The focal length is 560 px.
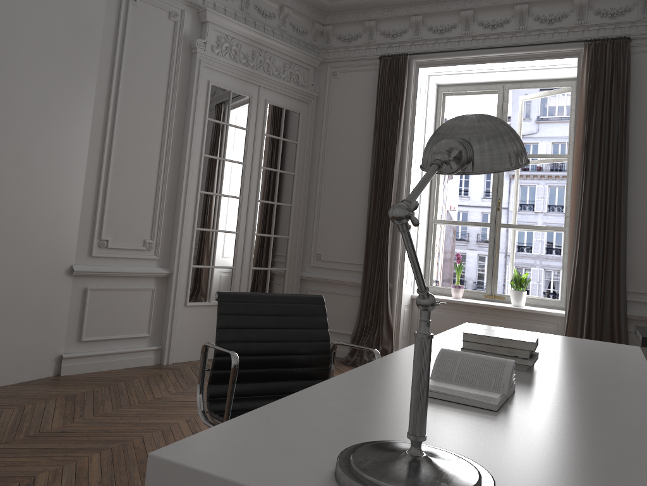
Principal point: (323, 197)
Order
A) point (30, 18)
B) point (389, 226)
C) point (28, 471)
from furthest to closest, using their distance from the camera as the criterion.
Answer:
point (389, 226)
point (30, 18)
point (28, 471)

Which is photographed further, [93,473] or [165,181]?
[165,181]

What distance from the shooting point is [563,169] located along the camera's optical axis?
27.2 feet

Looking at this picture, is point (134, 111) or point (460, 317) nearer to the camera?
point (134, 111)

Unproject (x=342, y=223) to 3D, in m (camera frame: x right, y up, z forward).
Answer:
(0.20, -0.28, 5.90)

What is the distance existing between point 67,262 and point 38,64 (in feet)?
4.75

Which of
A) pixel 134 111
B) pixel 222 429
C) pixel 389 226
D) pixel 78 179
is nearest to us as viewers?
pixel 222 429

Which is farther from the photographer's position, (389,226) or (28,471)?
(389,226)

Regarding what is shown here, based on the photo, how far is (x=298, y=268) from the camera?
5934 mm

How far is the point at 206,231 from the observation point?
16.6 ft

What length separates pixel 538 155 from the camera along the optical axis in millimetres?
5727

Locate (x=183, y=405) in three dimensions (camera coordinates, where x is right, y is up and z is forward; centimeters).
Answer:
(-93, -137, 369)

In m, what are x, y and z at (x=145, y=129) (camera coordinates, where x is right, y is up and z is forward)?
(-1.49, 0.57, 4.67)

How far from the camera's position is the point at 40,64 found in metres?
3.92

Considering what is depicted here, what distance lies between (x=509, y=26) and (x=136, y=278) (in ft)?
13.4

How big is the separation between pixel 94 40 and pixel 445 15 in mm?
3317

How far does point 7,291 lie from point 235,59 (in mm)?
2783

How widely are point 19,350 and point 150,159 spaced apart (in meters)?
1.73

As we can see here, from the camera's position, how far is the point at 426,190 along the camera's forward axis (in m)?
6.06

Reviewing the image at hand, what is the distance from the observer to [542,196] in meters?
8.39

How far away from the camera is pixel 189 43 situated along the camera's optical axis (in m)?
4.98

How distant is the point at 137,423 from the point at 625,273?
3.92m

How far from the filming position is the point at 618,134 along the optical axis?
4764mm
